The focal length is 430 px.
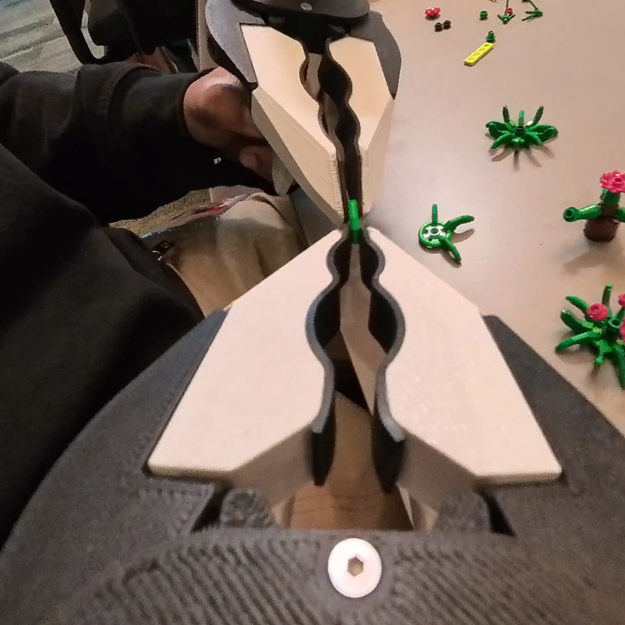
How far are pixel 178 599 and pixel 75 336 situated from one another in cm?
16.9

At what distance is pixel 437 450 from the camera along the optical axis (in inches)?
2.66

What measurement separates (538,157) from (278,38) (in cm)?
17.7

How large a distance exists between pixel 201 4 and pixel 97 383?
79.5cm

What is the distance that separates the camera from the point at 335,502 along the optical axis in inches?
8.44

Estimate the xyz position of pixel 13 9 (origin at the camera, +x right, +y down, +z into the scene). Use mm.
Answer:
(-2171, -2253, 3228)

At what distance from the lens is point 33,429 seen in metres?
0.17

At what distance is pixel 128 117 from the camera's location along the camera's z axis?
28.7 centimetres

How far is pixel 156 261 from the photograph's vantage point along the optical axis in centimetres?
28.9

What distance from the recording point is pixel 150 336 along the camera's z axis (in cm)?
22.2

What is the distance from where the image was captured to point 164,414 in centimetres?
7.8

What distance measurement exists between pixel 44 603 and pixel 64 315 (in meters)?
0.17

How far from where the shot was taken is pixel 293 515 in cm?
22.6

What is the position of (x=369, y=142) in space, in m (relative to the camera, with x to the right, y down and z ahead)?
(0.023, -0.067, 0.162)

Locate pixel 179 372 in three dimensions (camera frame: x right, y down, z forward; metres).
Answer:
(-0.024, 0.010, 0.085)

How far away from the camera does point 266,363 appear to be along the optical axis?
8.5 cm

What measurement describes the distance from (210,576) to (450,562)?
2.7 cm
